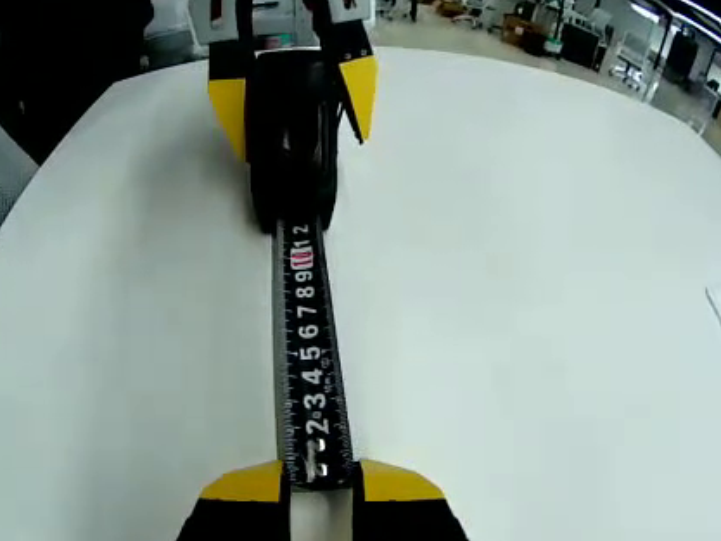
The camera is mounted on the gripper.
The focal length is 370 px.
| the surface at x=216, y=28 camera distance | 15.3cm |
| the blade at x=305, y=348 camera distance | 13.9cm |
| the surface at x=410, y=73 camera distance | 38.2cm |
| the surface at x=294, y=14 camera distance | 73.4cm |
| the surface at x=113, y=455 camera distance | 11.2cm |
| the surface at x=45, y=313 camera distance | 15.0cm |
